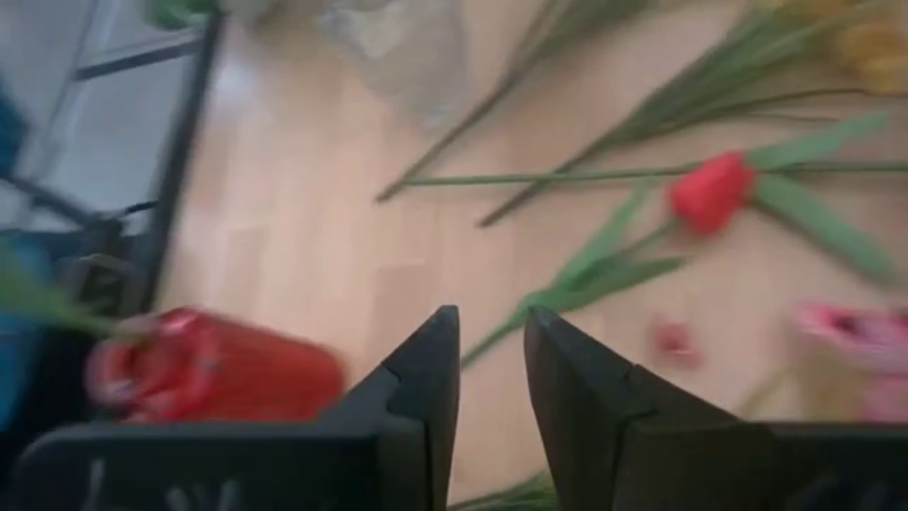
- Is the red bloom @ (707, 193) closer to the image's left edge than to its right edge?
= no
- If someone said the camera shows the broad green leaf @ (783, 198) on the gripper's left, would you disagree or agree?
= disagree
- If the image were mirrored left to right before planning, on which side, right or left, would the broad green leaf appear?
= left
